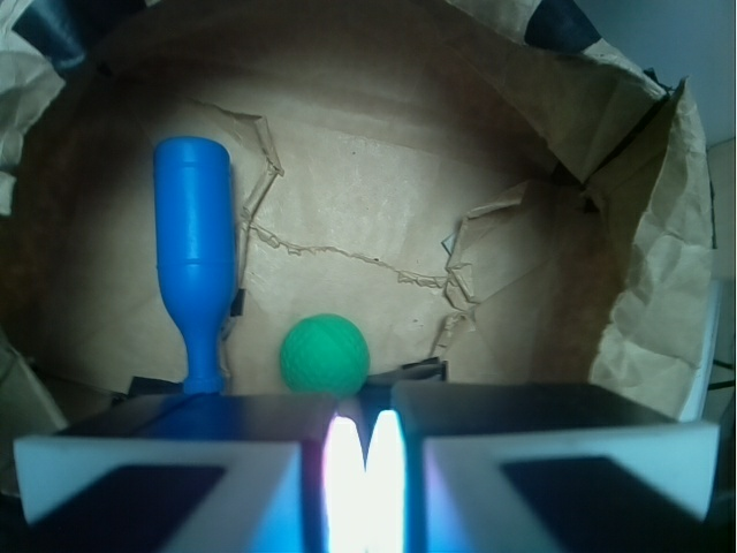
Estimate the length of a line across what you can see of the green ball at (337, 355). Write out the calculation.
Real size ≈ 3.9 cm
Opposite edges: (281, 355), (369, 355)
Size in pixels = 369 - 281 = 88 px
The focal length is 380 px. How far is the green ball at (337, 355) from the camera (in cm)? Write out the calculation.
Depth = focal length × real size / size in pixels = 380 × 3.9 / 88 = 16.8 cm
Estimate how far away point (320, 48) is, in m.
0.178
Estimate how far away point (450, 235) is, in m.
0.200
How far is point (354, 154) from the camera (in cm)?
19.6
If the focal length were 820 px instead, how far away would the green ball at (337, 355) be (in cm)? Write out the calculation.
Depth = focal length × real size / size in pixels = 820 × 3.9 / 88 = 36.3 cm
